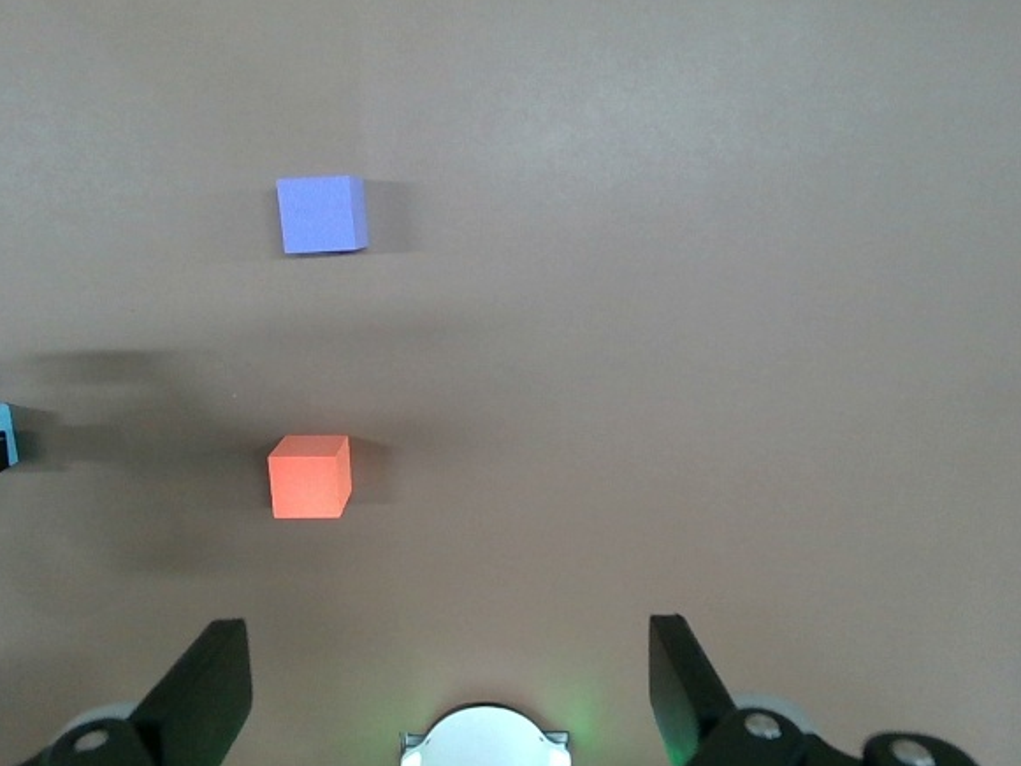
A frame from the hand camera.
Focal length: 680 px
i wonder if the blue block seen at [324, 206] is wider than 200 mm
no
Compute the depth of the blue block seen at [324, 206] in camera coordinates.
~555 mm
